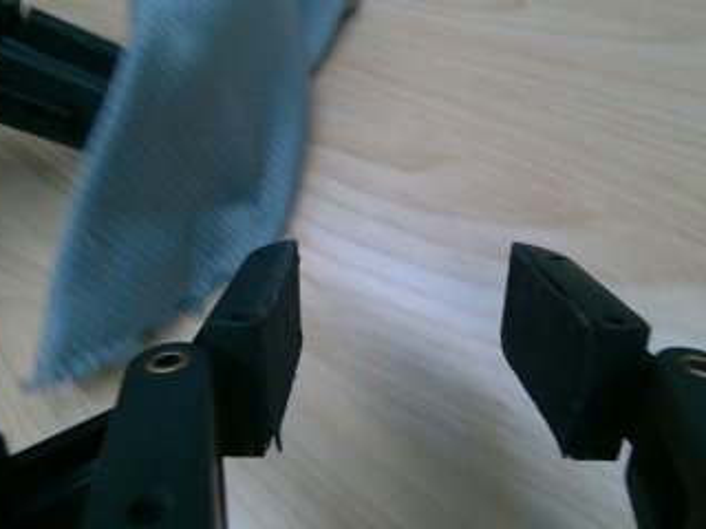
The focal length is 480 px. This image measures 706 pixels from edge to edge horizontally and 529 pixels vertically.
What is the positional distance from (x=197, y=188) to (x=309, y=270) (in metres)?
0.046

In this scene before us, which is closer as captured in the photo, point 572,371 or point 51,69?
point 572,371

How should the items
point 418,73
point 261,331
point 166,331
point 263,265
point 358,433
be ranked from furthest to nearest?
point 418,73 > point 166,331 > point 358,433 > point 263,265 > point 261,331

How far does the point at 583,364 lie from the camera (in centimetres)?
7.1

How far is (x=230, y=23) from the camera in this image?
0.148 metres

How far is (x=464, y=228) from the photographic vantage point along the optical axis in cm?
15.3

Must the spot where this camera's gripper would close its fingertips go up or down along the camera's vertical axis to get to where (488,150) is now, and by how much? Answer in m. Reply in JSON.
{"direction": "up", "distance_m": 0.047}

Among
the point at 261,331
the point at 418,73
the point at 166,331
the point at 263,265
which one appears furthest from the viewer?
the point at 418,73

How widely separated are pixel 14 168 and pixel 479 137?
0.624 ft

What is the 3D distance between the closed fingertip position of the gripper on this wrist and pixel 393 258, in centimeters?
4.0

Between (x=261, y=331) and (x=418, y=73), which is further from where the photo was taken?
(x=418, y=73)

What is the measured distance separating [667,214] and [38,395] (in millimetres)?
199

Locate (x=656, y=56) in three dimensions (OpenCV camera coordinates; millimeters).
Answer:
(117, -81, 181)

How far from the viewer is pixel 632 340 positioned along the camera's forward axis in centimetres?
6.8

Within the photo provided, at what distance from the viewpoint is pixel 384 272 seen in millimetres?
149

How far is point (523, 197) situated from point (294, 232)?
0.077 meters

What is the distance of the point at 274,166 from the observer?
0.574ft

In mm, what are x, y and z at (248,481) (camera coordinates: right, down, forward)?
(-27, 56, 123)

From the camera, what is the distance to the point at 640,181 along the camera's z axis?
15.2 centimetres

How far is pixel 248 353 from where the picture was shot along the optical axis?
0.073 meters

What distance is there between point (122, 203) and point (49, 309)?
0.038 metres

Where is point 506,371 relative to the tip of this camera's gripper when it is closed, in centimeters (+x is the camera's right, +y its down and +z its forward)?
(3.0, 2.2, 1.5)

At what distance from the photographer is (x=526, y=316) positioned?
91 mm

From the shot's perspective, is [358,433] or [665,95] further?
[665,95]

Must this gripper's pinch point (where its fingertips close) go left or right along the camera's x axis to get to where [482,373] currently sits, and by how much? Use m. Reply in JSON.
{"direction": "right", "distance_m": 0.023}

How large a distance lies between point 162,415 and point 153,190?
0.104m

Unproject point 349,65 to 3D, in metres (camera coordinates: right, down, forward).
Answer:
(-0.001, -0.086, 0.205)
